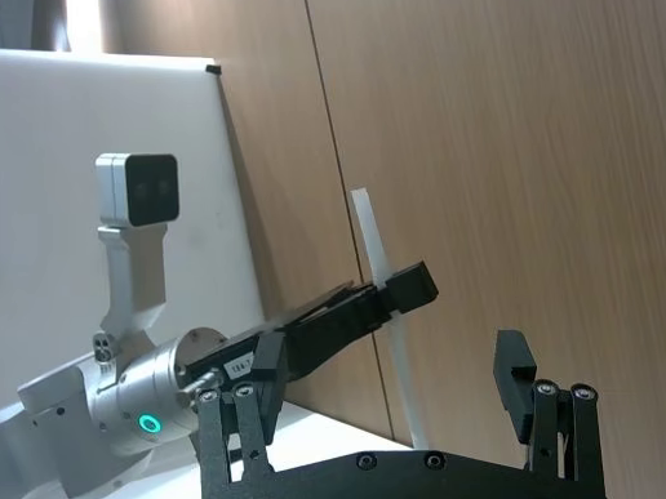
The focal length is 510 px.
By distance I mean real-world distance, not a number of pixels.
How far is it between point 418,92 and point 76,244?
23.24 inches

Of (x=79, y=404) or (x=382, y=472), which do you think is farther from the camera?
(x=79, y=404)

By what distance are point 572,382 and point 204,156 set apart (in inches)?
28.86

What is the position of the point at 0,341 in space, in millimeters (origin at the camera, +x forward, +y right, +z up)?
(756, -479, -132)

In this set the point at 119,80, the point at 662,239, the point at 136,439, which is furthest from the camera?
the point at 119,80

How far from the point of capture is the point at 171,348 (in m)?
0.296

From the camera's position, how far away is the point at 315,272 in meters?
0.813

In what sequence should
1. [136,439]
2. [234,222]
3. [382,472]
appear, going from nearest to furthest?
[382,472], [136,439], [234,222]

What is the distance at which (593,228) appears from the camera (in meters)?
0.414

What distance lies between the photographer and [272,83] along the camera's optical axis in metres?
0.812

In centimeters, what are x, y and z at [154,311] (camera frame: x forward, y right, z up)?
(32.4, -11.2, -3.9)

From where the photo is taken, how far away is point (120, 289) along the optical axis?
306mm

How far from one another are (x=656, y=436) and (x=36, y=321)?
805 millimetres

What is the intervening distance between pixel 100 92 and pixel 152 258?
66.7 centimetres

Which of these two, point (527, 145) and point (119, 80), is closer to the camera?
point (527, 145)

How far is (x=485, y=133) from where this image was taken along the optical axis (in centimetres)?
48.6

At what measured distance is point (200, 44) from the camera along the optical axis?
1.018 meters

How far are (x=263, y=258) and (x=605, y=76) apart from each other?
0.691m

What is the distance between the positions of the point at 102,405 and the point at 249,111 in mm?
674

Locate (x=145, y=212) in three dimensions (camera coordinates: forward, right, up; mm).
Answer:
(295, -107, 22)

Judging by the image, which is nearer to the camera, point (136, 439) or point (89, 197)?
point (136, 439)

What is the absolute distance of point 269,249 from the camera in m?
0.933

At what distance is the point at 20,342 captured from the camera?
76.8 cm
